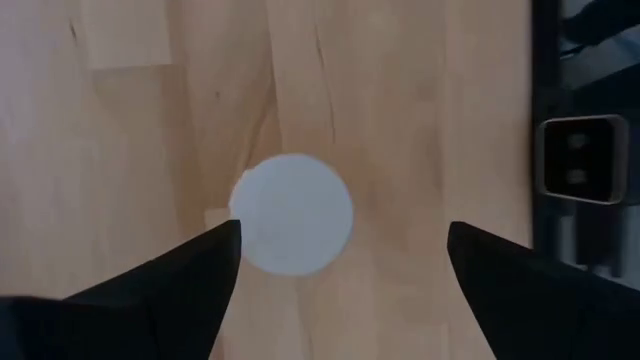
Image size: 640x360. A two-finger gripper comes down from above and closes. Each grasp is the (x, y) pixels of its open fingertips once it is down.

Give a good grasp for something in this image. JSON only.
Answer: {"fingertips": [[221, 216], [362, 187]]}

